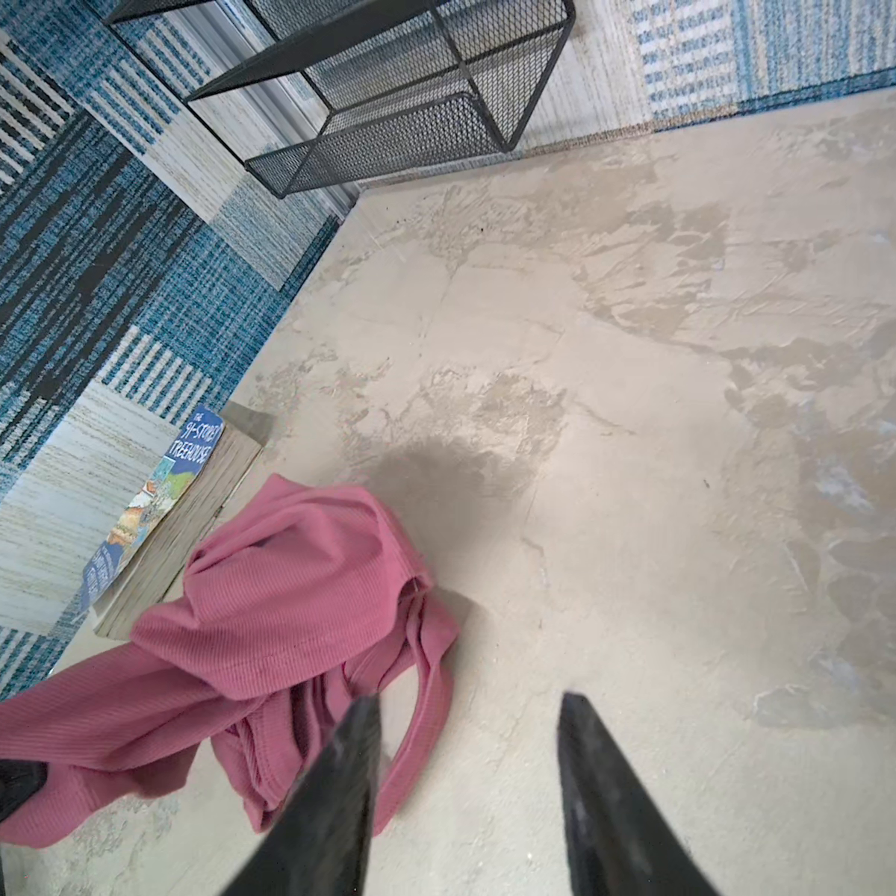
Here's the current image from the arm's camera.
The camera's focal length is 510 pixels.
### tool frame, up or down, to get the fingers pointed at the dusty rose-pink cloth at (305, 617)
It's down in the gripper's frame.

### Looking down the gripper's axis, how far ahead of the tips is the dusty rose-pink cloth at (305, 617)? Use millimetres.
About 124 millimetres along the axis.

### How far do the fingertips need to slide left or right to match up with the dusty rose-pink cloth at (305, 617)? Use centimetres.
7.8 centimetres to the left.

